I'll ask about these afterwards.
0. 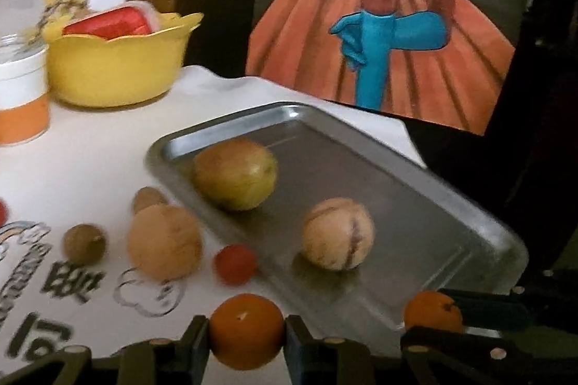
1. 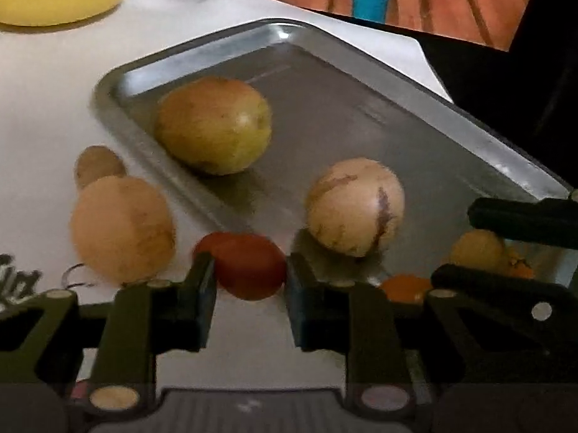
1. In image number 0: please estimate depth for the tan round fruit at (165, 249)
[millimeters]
209 mm
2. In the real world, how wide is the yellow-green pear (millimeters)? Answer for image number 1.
63 mm
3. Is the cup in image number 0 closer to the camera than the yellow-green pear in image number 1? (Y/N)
N
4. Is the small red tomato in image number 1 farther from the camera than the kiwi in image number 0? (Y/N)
N
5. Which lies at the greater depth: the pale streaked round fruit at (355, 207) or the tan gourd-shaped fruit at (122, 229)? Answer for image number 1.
the pale streaked round fruit
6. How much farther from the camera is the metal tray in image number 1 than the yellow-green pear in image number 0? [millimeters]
64 mm
